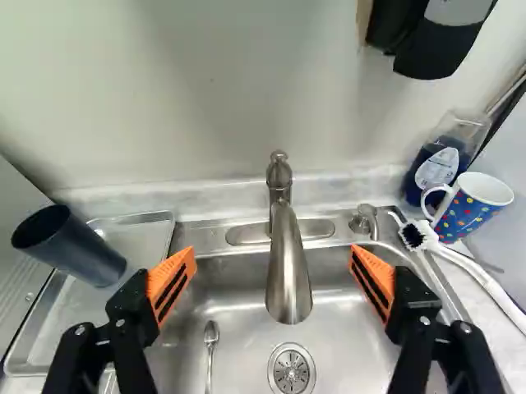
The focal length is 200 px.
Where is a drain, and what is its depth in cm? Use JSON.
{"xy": [292, 370], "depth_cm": 46.7}
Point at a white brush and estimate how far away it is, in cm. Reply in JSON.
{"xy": [472, 272], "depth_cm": 37.5}
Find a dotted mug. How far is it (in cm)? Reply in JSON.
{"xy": [468, 208], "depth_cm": 35.1}
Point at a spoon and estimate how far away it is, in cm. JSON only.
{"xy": [210, 335], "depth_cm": 50.1}
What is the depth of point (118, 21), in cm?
26.3
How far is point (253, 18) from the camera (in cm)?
27.4
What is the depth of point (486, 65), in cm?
33.0
